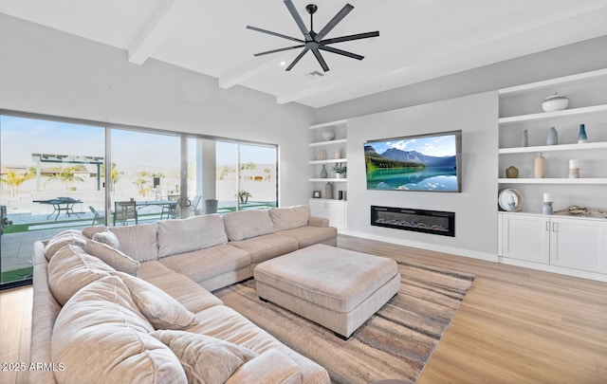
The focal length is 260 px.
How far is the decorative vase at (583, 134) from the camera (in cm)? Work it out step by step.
Endpoints: (584, 123), (582, 143)
Actual size: about 26.8 cm
Size in the image = sqrt((584 - 582)^2 + (143 - 123)^2) = 20 px
Distance from the camera = focal length * actual size / size in the image = 260 * 26.8 / 20 = 348.4 cm
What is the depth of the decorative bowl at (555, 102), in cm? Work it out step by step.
Endpoints: (541, 102), (568, 102)
Actual size: about 38.6 cm
Size in the image = 568 - 541 = 27 px
Distance from the camera = focal length * actual size / size in the image = 260 * 38.6 / 27 = 371.7 cm
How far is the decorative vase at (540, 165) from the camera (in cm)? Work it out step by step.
Endpoints: (539, 153), (539, 178)
Actual size: about 37.6 cm
Size in the image = 178 - 153 = 25 px
Distance from the camera = focal length * actual size / size in the image = 260 * 37.6 / 25 = 391.0 cm
